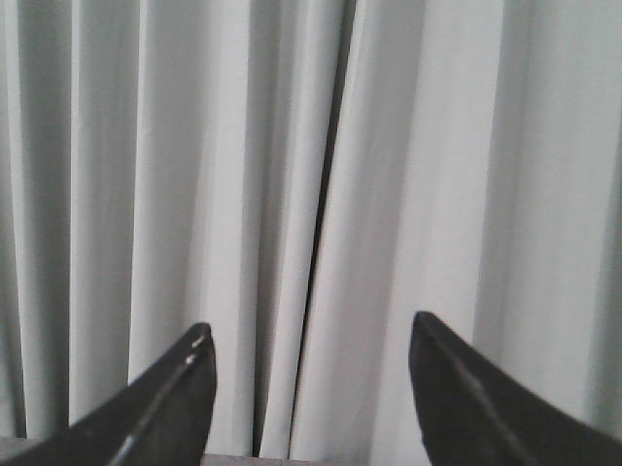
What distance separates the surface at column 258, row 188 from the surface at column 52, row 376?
42.2 centimeters.
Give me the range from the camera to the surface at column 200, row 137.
67.3 centimeters.
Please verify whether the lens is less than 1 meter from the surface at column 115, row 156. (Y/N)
Y.
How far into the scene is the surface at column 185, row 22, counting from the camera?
63.8 centimeters.
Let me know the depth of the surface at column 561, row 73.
62.7 centimeters.
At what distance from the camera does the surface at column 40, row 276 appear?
69.3 centimeters.
